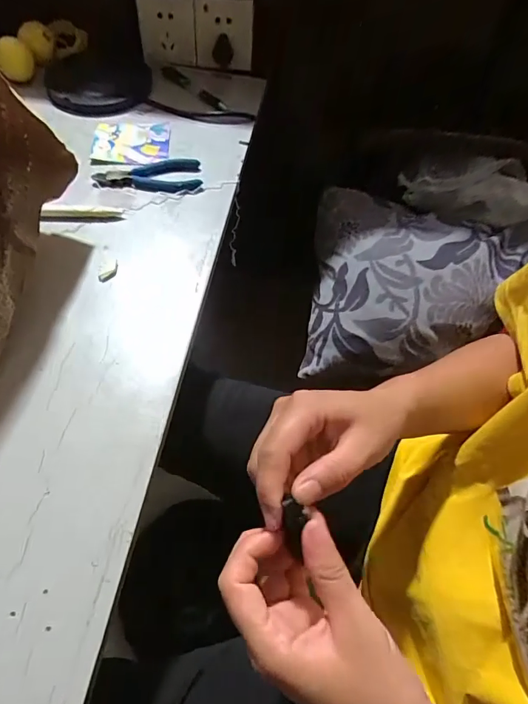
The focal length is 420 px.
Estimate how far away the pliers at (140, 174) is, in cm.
50.8
